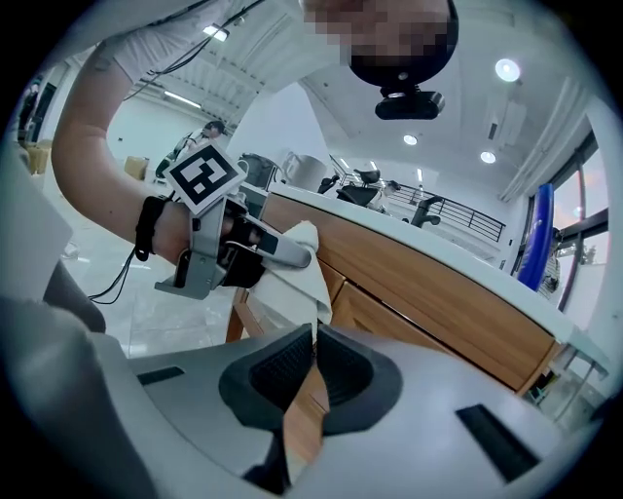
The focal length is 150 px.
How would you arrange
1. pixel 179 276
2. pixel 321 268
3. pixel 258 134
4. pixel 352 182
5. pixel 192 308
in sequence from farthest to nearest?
1. pixel 352 182
2. pixel 258 134
3. pixel 192 308
4. pixel 321 268
5. pixel 179 276

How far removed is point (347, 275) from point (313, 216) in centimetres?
11.5

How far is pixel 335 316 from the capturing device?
19.6 centimetres

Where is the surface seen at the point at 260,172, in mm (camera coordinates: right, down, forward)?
(-891, -1272, 2120)

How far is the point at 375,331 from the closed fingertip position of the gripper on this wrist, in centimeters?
10.6

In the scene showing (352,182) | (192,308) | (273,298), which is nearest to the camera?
(273,298)

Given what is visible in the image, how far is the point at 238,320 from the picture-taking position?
0.436 m

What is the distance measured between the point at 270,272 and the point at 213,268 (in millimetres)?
72

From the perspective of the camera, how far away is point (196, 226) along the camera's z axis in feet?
0.374

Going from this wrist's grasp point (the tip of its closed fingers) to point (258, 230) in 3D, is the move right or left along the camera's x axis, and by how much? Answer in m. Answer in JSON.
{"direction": "left", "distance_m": 0.056}

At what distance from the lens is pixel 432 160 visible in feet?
15.774

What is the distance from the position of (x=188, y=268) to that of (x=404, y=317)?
0.782 ft

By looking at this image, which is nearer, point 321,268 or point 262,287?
point 262,287

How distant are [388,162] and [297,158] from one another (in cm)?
857.8

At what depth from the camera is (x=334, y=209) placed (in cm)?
22.6

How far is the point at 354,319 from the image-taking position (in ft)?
0.586

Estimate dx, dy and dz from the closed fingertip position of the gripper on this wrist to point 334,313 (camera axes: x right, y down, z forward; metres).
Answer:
(0.033, 0.035, 0.091)

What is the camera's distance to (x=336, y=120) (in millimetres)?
5519

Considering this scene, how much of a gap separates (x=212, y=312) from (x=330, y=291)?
2.964 ft

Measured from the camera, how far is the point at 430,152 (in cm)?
457.2

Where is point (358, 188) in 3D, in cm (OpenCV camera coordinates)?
(51.1, -74.3, 163.6)

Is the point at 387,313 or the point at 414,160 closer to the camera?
the point at 387,313

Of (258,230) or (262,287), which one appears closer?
(258,230)

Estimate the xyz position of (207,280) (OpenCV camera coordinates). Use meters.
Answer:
(-0.115, 0.031, 0.134)

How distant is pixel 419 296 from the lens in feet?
0.454

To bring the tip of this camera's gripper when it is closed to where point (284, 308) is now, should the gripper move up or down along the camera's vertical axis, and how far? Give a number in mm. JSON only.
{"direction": "down", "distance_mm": 23}

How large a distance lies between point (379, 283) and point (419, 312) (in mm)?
57
